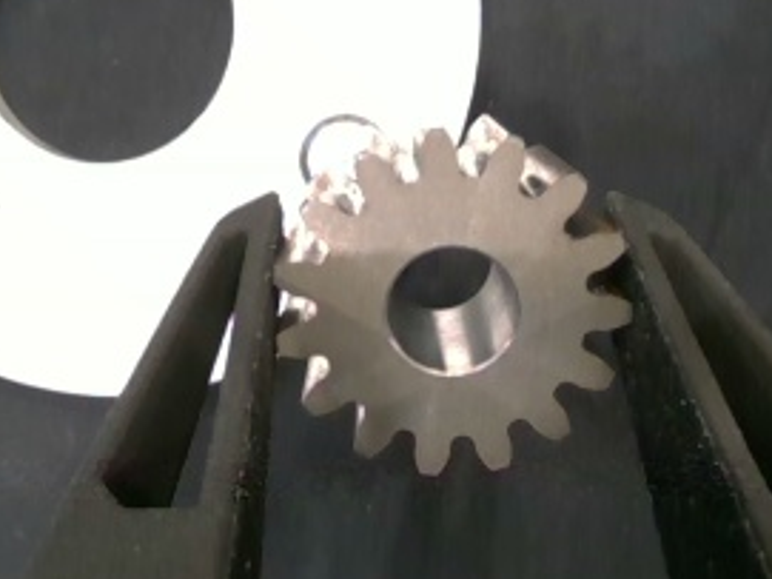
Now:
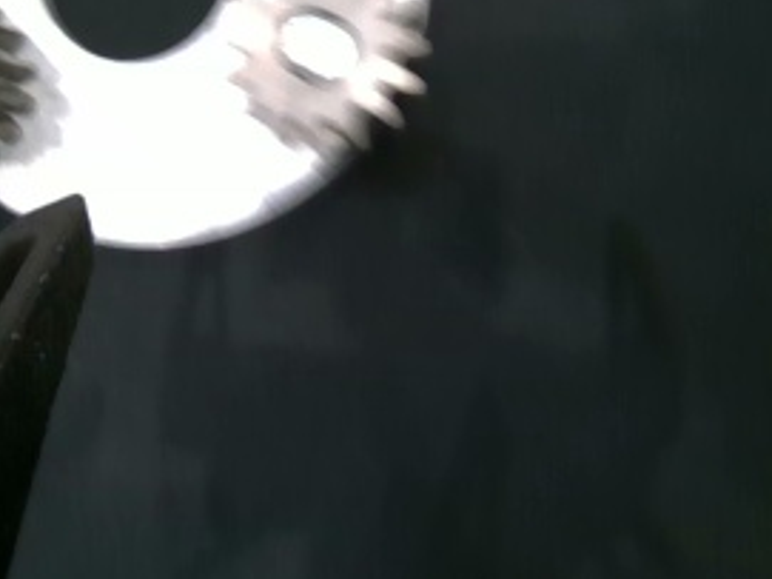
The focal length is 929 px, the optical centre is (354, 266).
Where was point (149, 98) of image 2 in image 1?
[126, 208]
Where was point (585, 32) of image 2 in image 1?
[699, 120]
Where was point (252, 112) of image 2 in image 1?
hidden
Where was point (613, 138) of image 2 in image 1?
[734, 259]
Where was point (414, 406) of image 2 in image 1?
out of view
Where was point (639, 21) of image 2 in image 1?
out of view
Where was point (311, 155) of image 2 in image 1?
hidden
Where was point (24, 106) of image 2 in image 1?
out of view
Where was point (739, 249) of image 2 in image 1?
out of view
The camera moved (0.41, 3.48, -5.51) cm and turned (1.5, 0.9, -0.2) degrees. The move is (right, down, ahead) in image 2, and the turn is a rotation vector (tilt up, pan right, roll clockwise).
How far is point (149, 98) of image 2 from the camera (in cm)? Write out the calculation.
In image 1: (126, 208)
Lens distortion: small
With the camera's turn undone = (126, 208) rotated by (-1.5, -0.9, 0.2) degrees = (111, 231)
Parallax in y = 231 - 98 = 133 px
Pixels from centre = 231 - 266 = -35 px
Depth = (focal length · move down - pixels from centre · move ahead) / parallax = (929 · 3.48 - (-35) · (-5.51)) / 133 = (3232.92 - 192.85) / 133 = 3040.07 / 133 = 22.9 cm
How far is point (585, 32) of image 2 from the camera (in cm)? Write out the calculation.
In image 1: (699, 120)
Lens distortion: small
With the camera's turn undone = (699, 120) rotated by (-1.5, -0.9, 0.2) degrees = (682, 147)
Parallax in y = 147 - 32 = 115 px
Pixels from centre = 147 - 266 = -119 px
Depth = (focal length · move down - pixels from centre · move ahead) / parallax = (929 · 3.48 - (-119) · (-5.51)) / 115 = (3232.92 - 655.69) / 115 = 2577.23 / 115 = 22.4 cm
